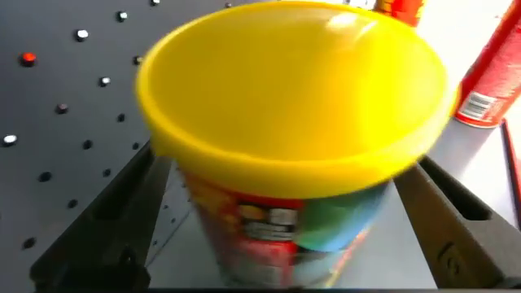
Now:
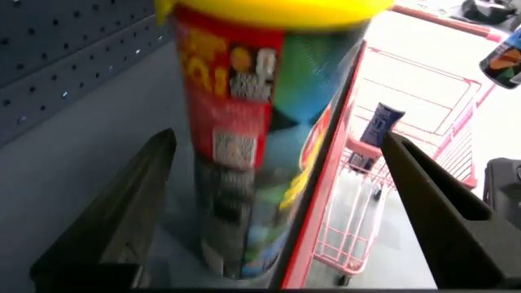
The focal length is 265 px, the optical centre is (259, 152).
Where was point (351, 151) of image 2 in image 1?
hidden
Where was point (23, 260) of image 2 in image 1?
out of view
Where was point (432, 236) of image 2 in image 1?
on the gripper
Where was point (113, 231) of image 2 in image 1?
on the gripper
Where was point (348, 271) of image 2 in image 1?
out of view
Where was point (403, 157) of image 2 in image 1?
on the gripper
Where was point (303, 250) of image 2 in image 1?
out of view
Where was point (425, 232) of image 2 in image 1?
on the gripper
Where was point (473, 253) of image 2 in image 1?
on the gripper
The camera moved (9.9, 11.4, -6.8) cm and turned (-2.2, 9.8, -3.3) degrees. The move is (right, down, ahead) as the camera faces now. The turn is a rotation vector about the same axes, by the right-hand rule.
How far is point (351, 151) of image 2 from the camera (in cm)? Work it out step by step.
In image 1: hidden, so can't triangulate
Depth by eye ≈ 67.4 cm
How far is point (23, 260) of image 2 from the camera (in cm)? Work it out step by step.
In image 1: out of view, so can't triangulate
Depth by eye ≈ 19.4 cm
